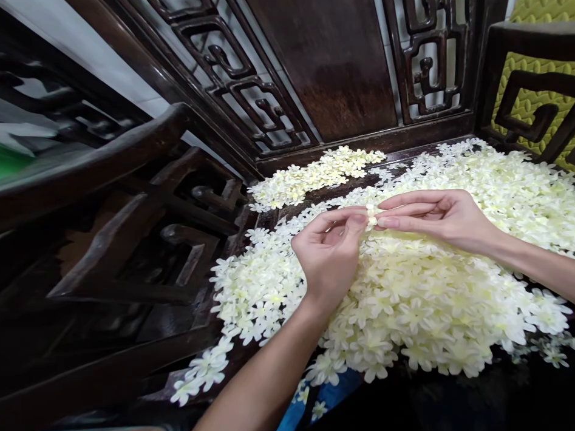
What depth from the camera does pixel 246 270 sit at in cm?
35.7

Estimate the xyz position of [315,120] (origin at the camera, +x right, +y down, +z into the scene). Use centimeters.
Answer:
(5.2, -25.6, 41.5)

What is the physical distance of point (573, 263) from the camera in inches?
3.46

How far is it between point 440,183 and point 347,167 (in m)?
0.229

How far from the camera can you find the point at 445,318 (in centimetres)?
13.7

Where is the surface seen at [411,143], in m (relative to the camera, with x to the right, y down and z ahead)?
(0.277, -0.237, 0.404)

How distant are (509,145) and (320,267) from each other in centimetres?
46.4

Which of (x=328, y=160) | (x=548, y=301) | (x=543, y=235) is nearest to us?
(x=548, y=301)

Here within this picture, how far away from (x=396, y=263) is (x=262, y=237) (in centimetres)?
27.5

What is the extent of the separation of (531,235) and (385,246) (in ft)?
0.630

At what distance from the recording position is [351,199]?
37.1cm

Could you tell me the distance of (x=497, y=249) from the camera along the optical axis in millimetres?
122

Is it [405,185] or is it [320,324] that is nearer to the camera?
[320,324]

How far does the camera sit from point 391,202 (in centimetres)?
17.6

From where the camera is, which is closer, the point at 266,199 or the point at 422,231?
the point at 422,231

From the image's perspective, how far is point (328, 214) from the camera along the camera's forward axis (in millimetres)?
207

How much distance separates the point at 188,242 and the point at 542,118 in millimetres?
585

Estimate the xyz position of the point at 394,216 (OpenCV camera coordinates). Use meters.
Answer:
(0.096, 0.002, 0.169)

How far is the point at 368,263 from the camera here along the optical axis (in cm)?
21.5

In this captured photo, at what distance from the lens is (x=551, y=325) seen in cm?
10.4

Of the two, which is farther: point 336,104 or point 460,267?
point 336,104

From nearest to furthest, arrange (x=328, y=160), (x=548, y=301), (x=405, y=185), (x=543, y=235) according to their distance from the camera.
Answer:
1. (x=548, y=301)
2. (x=543, y=235)
3. (x=405, y=185)
4. (x=328, y=160)

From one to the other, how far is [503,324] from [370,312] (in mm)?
129
